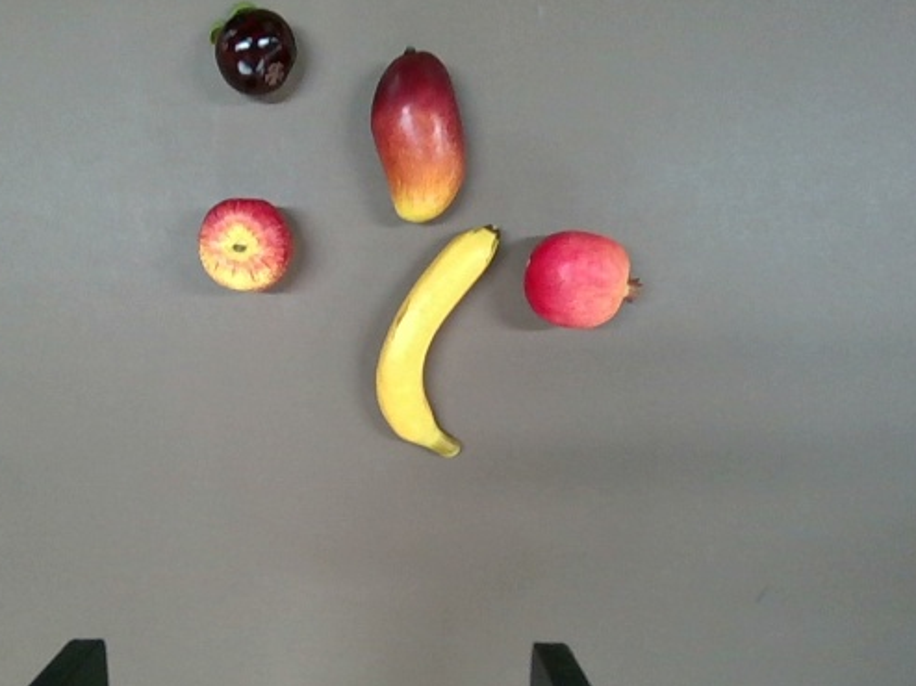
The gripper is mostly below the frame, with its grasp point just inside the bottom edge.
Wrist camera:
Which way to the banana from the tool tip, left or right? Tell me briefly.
Should be right.
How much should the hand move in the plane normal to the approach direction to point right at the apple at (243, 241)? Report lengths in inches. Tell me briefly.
You'd move 3.1 inches to the left and 6.0 inches up.
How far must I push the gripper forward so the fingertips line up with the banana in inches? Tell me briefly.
Close to 16.1 inches.
